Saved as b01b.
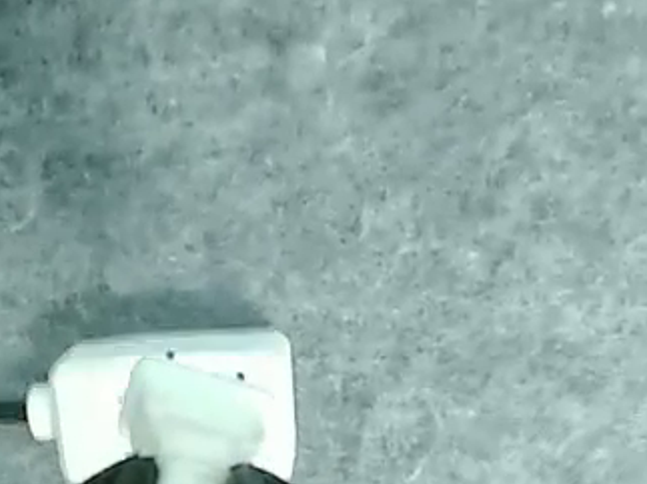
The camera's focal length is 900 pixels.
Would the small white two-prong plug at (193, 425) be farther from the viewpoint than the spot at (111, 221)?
No.
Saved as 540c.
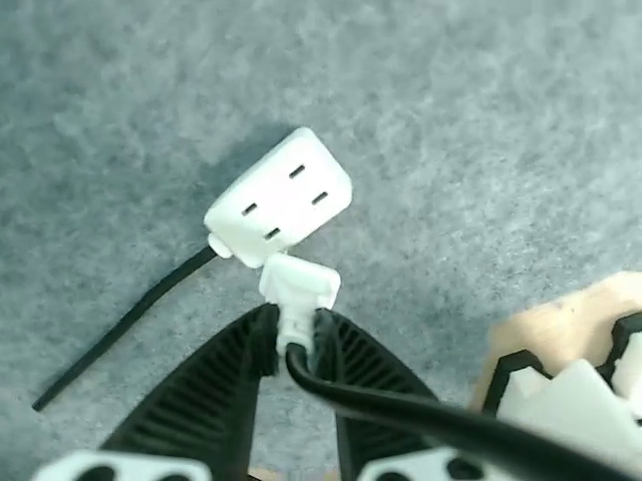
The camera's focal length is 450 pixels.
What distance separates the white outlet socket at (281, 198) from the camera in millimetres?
That's 154 millimetres.
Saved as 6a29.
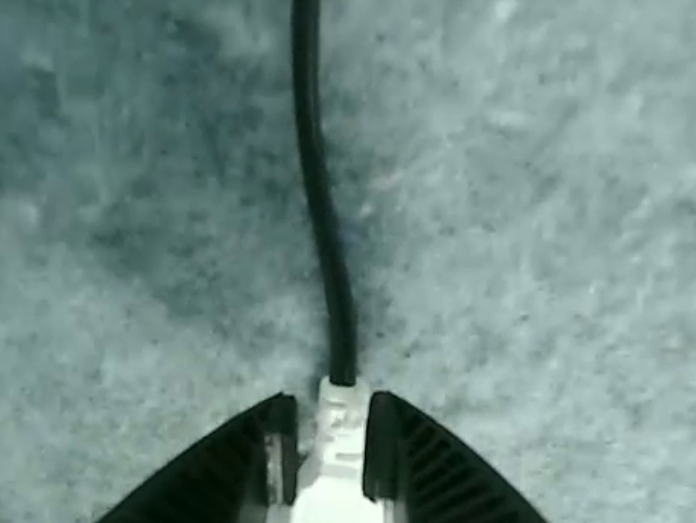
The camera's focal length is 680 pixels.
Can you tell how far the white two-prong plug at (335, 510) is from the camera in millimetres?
135 millimetres or so.
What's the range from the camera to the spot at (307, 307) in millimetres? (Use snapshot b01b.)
I'd estimate 194 millimetres.
